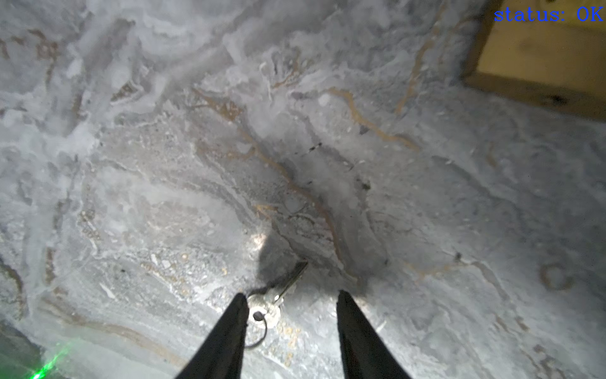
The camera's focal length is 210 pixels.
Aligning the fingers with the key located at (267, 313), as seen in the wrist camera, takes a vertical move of 20 mm down.
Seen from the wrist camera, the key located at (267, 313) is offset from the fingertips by 12 mm left.
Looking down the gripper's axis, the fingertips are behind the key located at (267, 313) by 10 mm.
